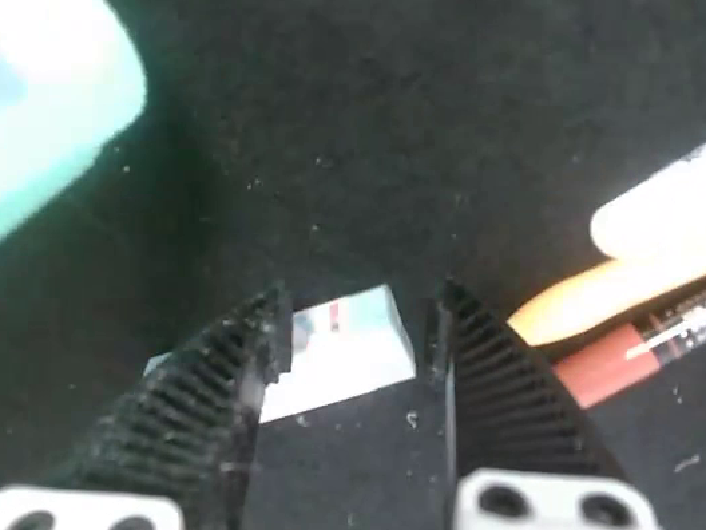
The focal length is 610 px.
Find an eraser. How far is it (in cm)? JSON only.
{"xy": [337, 362], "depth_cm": 13.7}
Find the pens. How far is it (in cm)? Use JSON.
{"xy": [670, 267], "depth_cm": 12.9}
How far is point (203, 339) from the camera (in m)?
0.11
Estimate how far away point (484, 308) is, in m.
0.12
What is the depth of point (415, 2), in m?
0.12
